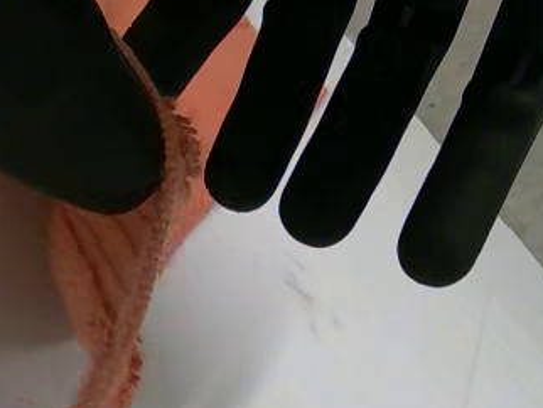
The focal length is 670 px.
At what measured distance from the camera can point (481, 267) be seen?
51.8 cm

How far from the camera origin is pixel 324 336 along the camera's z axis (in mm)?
302

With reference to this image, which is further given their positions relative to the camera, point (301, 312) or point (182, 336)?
point (301, 312)

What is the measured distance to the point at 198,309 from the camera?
0.25m

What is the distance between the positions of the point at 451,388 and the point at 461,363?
0.103ft

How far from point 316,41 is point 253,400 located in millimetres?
150

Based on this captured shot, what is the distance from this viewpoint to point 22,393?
7.04 inches

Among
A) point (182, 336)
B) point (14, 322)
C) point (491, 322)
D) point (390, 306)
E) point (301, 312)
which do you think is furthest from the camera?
point (491, 322)

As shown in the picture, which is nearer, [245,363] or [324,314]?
[245,363]

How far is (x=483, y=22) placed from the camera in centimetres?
61.4

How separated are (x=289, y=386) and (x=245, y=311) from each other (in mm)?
36

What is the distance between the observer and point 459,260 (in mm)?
121

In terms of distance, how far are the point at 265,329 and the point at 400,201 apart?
22.6 centimetres

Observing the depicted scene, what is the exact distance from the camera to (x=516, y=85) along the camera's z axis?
0.398 ft

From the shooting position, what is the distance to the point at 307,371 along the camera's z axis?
0.28 m

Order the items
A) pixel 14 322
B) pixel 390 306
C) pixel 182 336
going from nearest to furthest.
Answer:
pixel 14 322, pixel 182 336, pixel 390 306

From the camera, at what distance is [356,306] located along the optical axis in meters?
0.34

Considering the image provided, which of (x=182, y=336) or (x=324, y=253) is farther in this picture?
(x=324, y=253)

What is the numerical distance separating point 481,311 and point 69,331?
0.33 m

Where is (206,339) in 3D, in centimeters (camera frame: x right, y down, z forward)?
(-2.4, 5.1, 24.5)

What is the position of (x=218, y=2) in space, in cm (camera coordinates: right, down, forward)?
(-1.1, -4.1, 13.9)

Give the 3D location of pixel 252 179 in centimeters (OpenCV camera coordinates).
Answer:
(-0.4, -0.5, 13.6)

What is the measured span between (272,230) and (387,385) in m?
0.09
